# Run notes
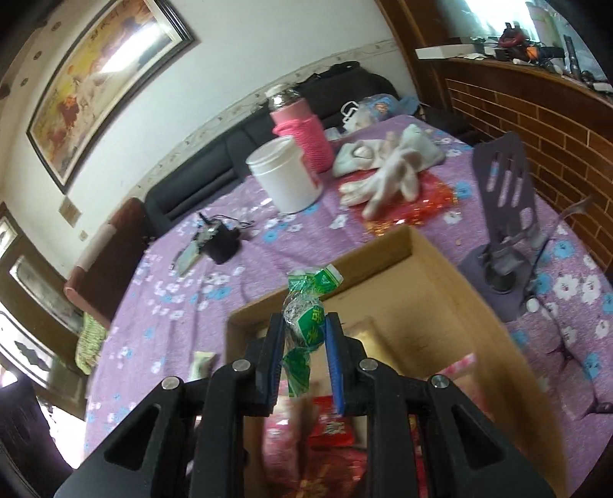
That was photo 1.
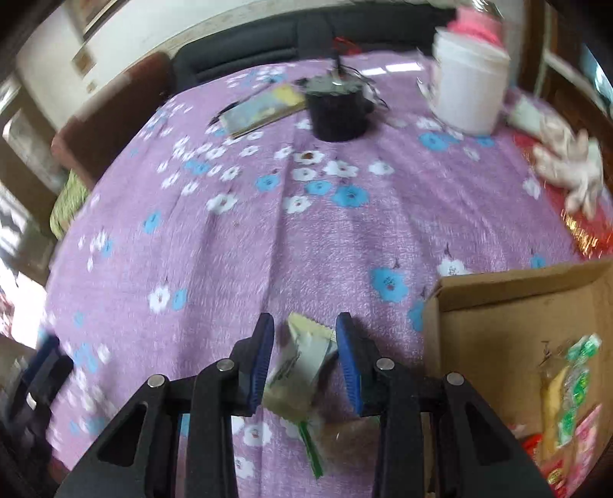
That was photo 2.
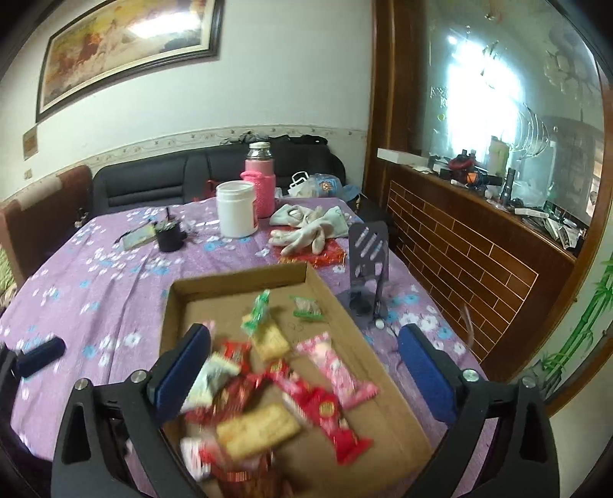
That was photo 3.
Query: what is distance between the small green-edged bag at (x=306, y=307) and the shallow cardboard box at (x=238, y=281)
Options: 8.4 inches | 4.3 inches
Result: 4.3 inches
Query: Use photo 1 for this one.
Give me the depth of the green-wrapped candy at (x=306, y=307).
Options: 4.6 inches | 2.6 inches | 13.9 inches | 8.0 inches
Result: 4.6 inches
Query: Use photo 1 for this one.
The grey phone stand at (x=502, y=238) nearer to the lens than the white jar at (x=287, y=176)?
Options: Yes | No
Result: Yes
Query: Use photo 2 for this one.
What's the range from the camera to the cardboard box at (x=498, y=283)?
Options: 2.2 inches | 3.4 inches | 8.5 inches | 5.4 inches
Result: 3.4 inches
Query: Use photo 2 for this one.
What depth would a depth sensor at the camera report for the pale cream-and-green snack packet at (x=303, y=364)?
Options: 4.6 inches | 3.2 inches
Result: 4.6 inches
